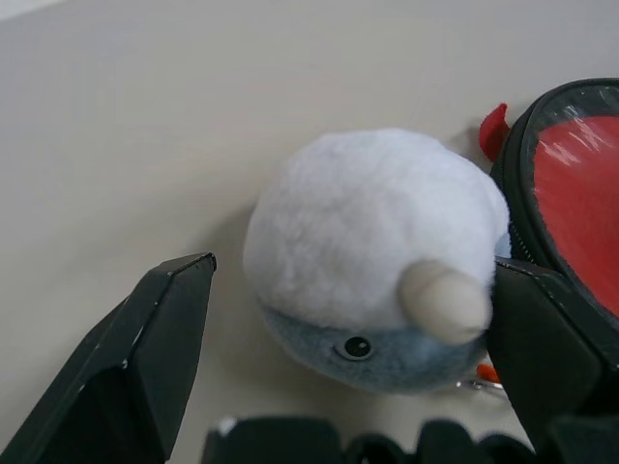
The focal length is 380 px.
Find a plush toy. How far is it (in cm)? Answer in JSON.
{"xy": [377, 232], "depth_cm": 8.0}
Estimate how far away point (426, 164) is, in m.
0.09
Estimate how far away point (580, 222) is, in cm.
14.5
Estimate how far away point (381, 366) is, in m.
0.09
